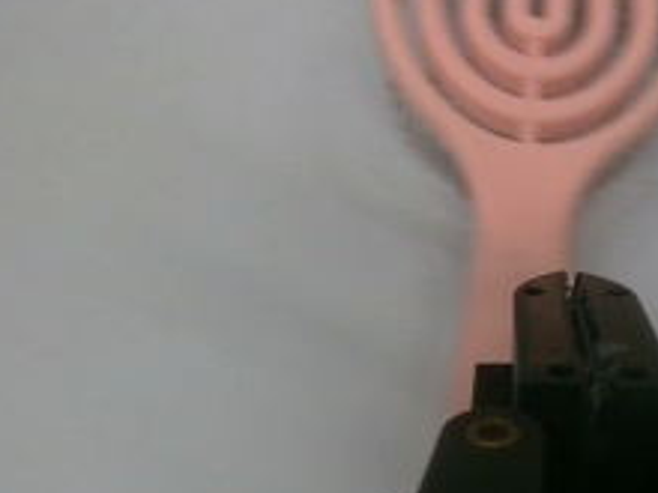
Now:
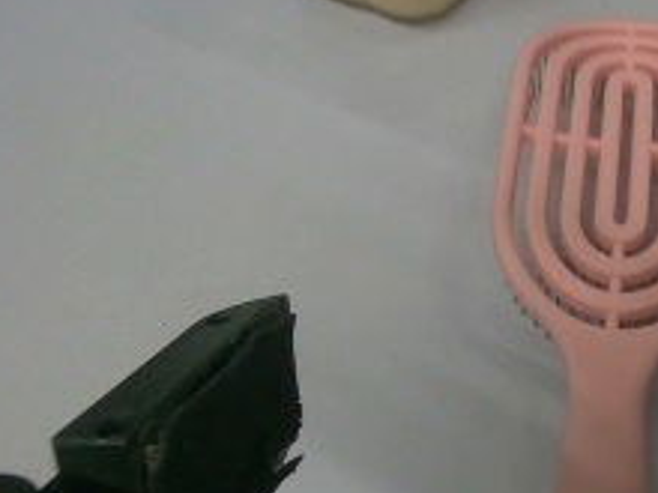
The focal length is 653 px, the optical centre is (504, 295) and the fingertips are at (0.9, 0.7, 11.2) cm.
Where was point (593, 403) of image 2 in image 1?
[506, 229]
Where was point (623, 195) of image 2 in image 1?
out of view
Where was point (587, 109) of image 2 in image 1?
out of view
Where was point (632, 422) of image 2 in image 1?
[554, 252]
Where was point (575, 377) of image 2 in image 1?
[484, 200]
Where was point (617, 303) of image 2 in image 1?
[535, 111]
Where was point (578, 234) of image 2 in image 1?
[486, 29]
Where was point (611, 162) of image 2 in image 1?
out of view
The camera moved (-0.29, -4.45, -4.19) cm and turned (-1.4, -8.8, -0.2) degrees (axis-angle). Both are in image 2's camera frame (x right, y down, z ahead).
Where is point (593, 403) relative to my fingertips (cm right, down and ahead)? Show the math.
Match in image 1: (506, 229)
Lens distortion: small
With the camera's turn undone = (506, 229) rotated by (1.4, 8.8, 0.2) degrees = (608, 212)
Disparity in y = 212 − 403 = -191 px
Pixels from centre = 212 − 295 = -83 px
Depth = (focal length × move down − pixels from centre × move ahead) / disparity = (653 × (-4.45) − (-83) × (-4.19)) / (-191) = (-2905.85 − 347.77) / (-191) = -3253.62 / (-191) = 17.0 cm
Right of the camera = (x − centre x) × depth / focal length = (593 − 504) × 17.0 / 653 = 2.3 cm
Down from the camera = (y − centre y) × depth / focal length = (403 − 295) × 17.0 / 653 = 2.8 cm
From the fingertips = (right, down, depth) − fingertips = (2.3, 2.8, 17.0) − (0.9, 0.7, 11.2) = (1.4, 2.1, 5.8) cm
Between the fingers? no
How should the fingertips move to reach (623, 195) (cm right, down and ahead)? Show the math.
Match in image 1: out of view, so can't triangulate
Depth ≈ 19.5 cm
Right of the camera = (x − centre x) × depth / focal length = (623 − 504) × 19.5 / 653 = 3.6 cm
Down from the camera = (y − centre y) × depth / focal length = (195 − 295) × 19.5 / 653 = -3.0 cm
From the fingertips = (right, down, depth) − fingertips = (3.6, -3.0, 19.5) − (0.9, 0.7, 11.2) = (2.7, -3.7, 8.3) cm
Between the fingers? no
